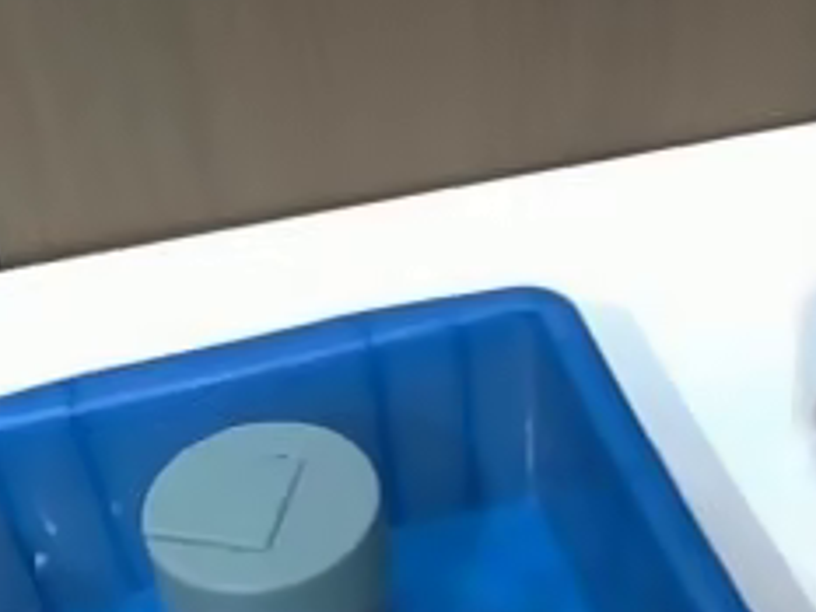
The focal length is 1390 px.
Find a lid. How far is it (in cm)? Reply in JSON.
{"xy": [264, 522], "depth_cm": 27.7}
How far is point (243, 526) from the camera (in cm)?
27.7
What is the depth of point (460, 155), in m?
0.522
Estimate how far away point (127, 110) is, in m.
0.475
